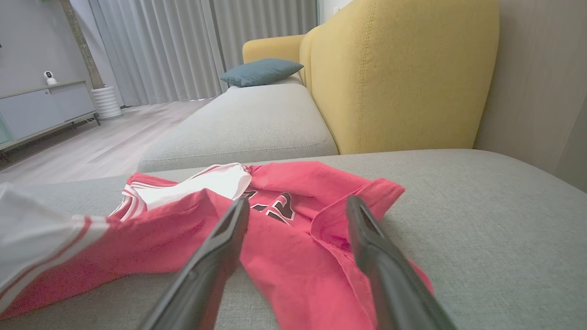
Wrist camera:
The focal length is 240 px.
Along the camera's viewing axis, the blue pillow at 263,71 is 1651 mm out.
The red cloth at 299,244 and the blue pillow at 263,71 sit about 1624 mm from each other.
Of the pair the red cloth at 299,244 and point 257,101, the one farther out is point 257,101.
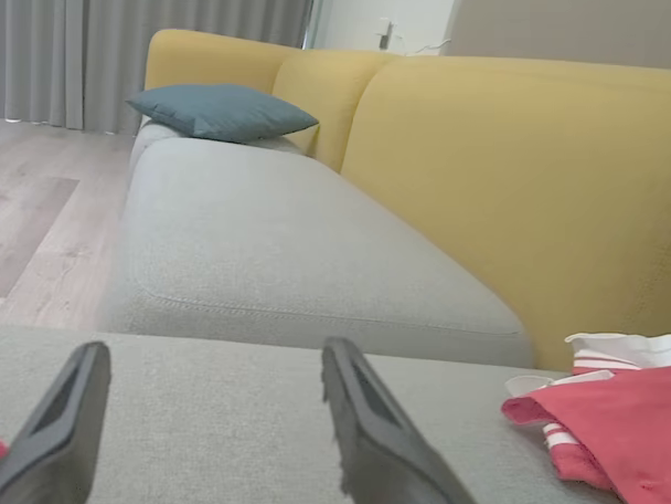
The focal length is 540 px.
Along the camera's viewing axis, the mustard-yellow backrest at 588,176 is 799 mm out.
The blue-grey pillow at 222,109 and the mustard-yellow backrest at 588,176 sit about 1150 mm from each other.
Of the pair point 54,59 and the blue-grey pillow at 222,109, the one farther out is point 54,59.
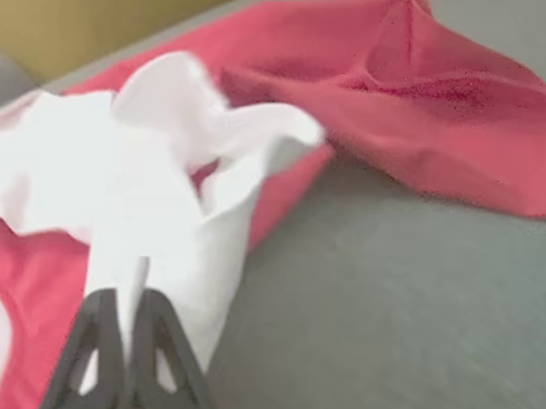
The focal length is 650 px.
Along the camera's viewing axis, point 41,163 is 313 mm out.
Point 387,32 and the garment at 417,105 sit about 52 mm from each other.
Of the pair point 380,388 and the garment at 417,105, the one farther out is the garment at 417,105.
